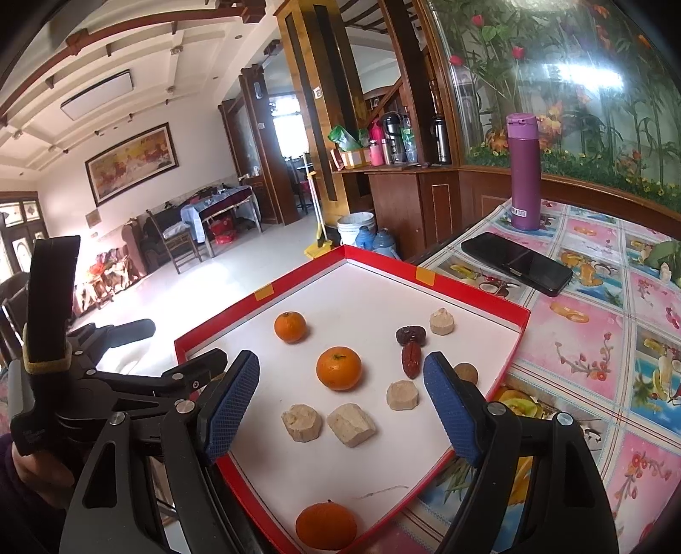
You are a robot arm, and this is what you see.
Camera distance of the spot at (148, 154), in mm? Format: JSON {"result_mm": 3324}
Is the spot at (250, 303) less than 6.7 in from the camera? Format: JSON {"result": false}
